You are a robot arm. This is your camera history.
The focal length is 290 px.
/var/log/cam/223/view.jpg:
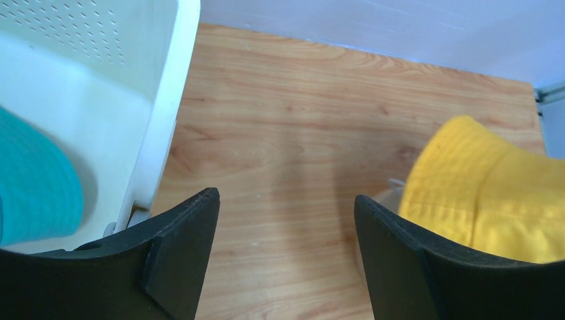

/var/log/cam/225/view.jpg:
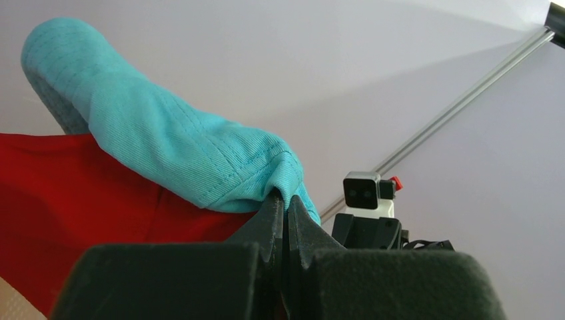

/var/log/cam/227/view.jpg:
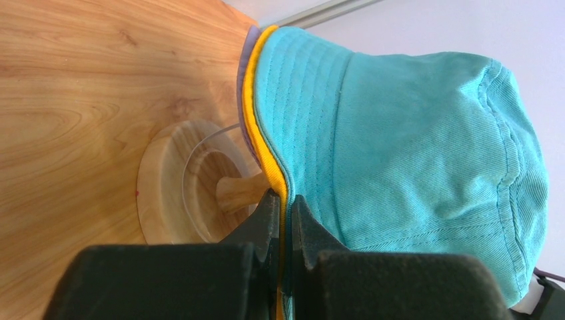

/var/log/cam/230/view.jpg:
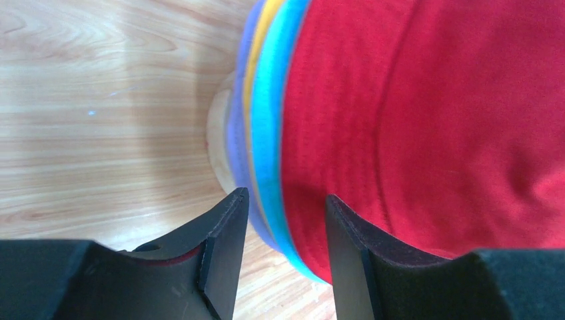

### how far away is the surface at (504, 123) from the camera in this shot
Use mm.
118 millimetres from the camera.

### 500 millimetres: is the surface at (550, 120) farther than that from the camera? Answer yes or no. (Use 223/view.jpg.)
Yes.

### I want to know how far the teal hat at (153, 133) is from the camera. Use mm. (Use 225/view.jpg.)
The camera is 142 millimetres from the teal hat at (153, 133).

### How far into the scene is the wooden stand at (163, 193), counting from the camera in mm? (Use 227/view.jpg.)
I'd estimate 207 millimetres.

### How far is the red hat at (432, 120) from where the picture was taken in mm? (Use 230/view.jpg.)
Depth: 131 millimetres.

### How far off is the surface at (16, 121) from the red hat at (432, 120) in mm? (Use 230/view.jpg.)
Straight line: 213 millimetres.

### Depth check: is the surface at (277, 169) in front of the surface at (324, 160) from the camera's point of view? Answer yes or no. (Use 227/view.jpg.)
Yes.

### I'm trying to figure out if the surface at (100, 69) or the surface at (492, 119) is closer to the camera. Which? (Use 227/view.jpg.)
The surface at (492, 119) is closer.

